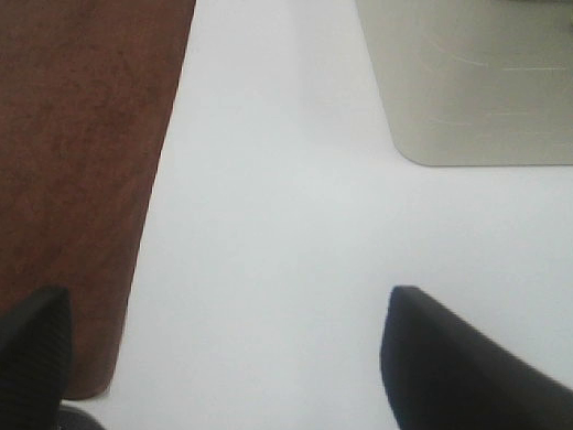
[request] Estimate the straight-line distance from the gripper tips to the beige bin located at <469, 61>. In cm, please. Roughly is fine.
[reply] about 36 centimeters
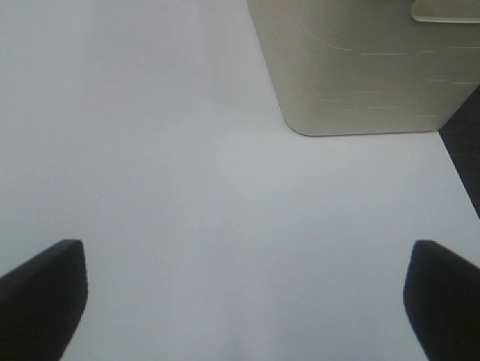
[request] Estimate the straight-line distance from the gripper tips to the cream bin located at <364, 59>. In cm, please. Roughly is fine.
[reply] about 33 centimeters
